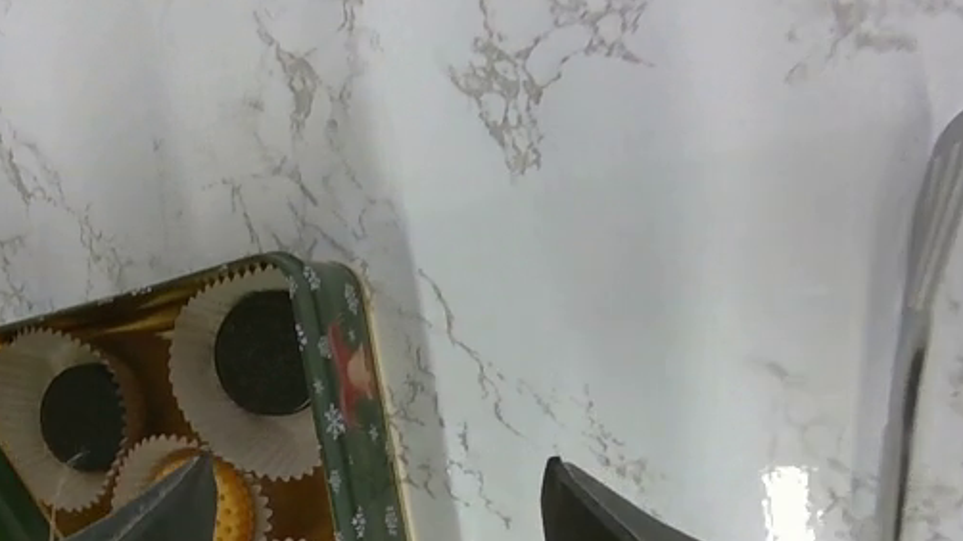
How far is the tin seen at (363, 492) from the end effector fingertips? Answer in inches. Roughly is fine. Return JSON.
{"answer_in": 4}
